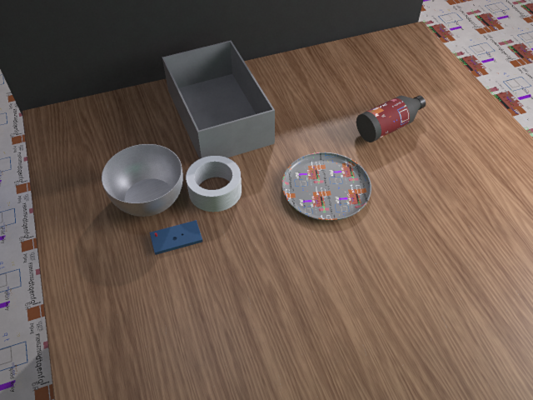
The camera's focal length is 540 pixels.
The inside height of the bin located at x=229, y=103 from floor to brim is 94 mm.
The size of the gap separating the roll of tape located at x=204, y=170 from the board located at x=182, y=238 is 32 mm.
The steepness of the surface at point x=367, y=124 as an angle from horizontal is 89 degrees.
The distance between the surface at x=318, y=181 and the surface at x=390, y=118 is 211 mm.
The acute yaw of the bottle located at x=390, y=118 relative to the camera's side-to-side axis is 33 degrees.
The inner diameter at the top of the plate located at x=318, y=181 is 176 mm.
